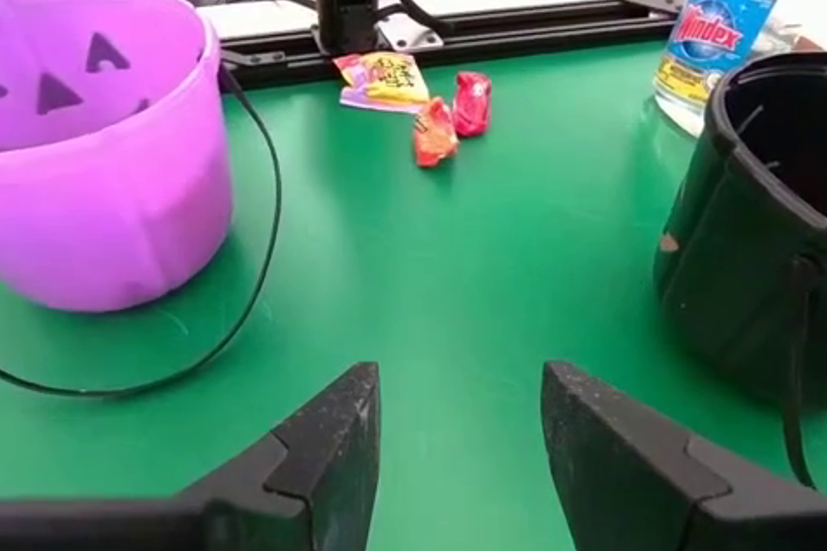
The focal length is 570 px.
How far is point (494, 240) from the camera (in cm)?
40.1
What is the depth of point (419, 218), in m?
0.413
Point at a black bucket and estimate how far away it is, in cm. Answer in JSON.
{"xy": [812, 256], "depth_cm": 23.1}
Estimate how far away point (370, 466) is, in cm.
9.2
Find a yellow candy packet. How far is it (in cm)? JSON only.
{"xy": [383, 75], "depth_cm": 50.8}
